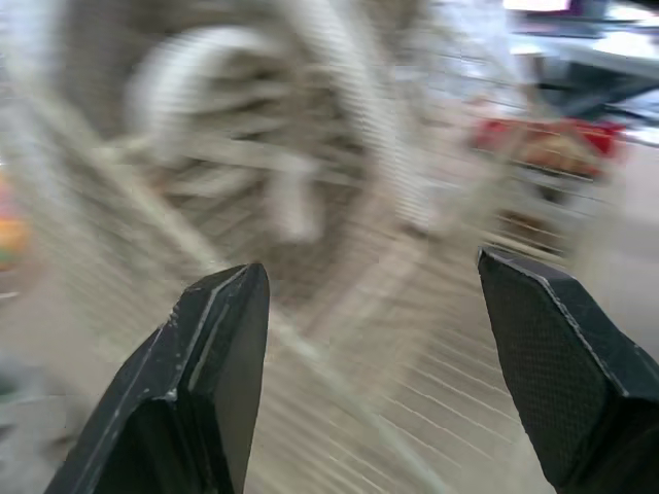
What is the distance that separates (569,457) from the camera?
0.212 feet

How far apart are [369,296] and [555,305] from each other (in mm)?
260

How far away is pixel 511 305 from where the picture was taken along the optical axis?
8.4 centimetres

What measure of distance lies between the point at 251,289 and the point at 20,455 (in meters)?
0.16

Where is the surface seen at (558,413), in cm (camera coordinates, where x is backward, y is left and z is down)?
(-6.7, -3.7, 2.8)

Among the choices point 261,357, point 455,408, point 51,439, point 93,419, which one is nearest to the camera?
point 93,419

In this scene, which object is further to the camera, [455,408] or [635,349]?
[455,408]

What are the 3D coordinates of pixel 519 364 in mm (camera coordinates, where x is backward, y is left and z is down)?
(-80, -36, 24)

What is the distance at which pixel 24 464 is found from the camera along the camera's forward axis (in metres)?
0.16

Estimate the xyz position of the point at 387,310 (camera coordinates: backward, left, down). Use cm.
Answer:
(-31.5, -4.1, 5.0)

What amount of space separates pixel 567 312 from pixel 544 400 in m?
0.02

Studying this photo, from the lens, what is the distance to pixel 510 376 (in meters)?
0.09

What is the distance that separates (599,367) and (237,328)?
5.6 cm

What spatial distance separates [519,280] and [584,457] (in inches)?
1.23

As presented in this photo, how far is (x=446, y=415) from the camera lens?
24.7 cm

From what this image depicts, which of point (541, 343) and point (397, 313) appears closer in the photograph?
point (541, 343)

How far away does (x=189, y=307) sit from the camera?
0.07 meters

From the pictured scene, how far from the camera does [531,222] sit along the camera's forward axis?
361 mm

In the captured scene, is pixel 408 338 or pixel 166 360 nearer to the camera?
pixel 166 360

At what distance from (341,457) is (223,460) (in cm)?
18.4

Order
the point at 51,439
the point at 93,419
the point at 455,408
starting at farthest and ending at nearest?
the point at 455,408 > the point at 51,439 > the point at 93,419

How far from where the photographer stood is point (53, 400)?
0.18m

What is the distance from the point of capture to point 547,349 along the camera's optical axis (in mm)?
70
